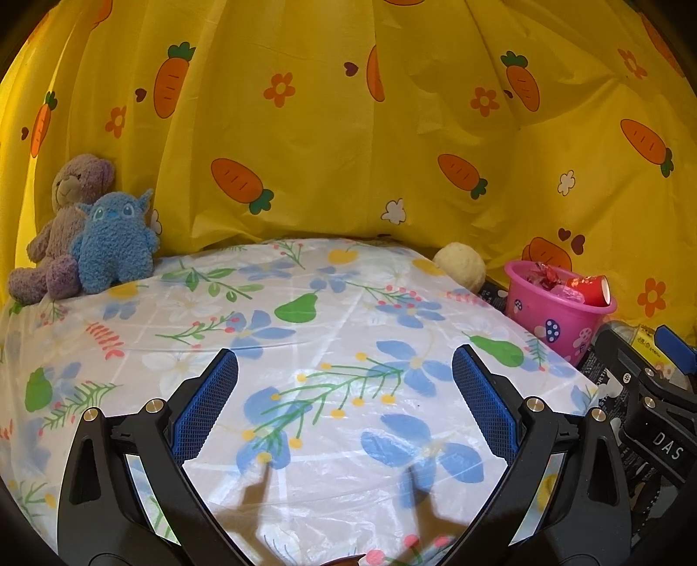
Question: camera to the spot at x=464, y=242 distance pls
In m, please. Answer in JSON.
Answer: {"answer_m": 0.721}

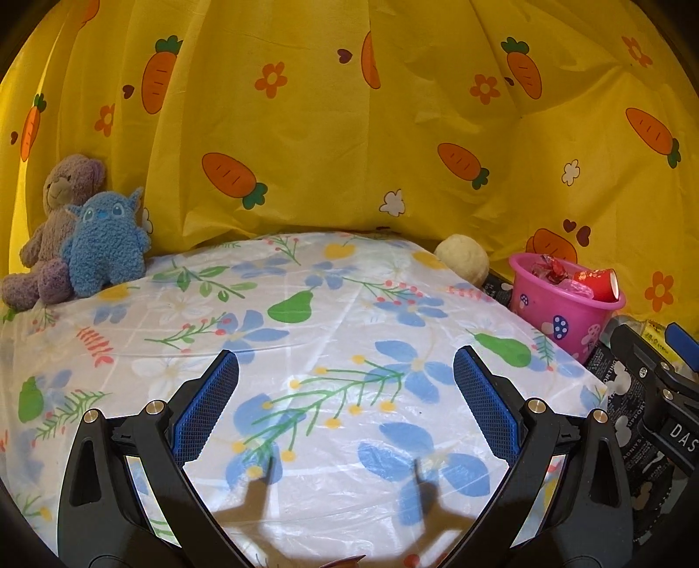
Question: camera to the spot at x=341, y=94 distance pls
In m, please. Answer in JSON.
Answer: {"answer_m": 0.401}

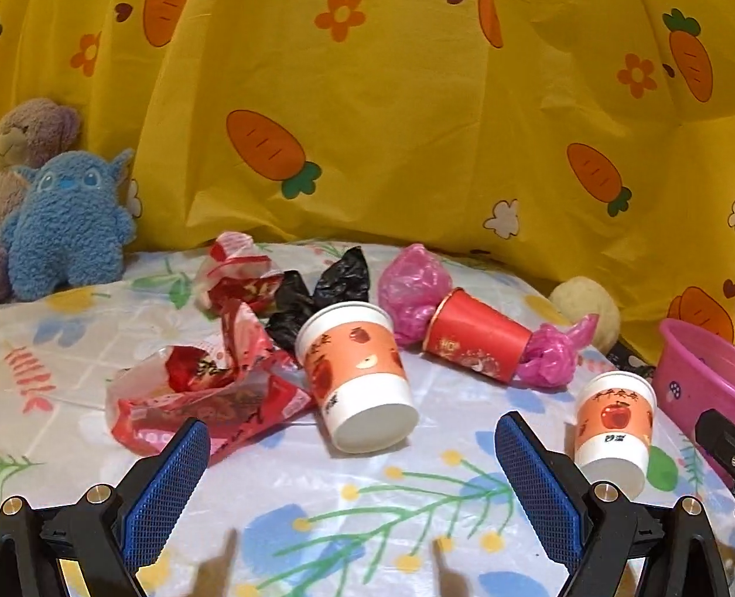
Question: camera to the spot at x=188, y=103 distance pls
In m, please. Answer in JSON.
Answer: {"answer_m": 0.337}

